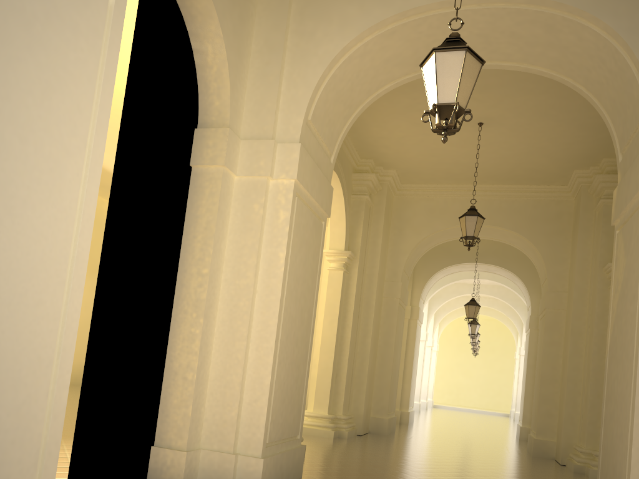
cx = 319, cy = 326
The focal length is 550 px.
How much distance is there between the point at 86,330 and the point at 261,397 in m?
15.3

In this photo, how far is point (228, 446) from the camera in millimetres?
6014

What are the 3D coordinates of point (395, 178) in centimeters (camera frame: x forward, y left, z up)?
(1385, -192, 377)

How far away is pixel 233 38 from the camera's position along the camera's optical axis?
605 cm

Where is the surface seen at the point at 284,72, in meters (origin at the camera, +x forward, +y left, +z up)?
(6.44, 0.42, 3.00)

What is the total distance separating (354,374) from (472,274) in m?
12.1

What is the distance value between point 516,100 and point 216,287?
6863 mm

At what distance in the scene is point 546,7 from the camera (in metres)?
5.84

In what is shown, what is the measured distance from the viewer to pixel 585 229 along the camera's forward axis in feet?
40.5

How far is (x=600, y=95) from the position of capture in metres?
6.45

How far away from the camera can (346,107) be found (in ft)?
23.7

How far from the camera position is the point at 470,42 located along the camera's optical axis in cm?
668

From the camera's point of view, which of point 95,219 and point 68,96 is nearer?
point 68,96

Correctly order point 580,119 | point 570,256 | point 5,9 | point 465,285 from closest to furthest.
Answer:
point 5,9 → point 580,119 → point 570,256 → point 465,285

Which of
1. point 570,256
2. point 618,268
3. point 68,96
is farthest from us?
point 570,256

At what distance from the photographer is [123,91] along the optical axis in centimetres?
1129

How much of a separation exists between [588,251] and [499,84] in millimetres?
4864

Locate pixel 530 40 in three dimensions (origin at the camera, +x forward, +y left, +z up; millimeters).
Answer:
(6413, -2471, 3355)

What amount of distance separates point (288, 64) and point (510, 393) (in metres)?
35.6

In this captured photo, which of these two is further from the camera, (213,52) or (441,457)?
(441,457)

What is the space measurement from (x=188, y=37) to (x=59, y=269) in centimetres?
406

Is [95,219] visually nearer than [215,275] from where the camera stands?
No

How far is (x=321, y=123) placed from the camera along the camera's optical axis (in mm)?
6805
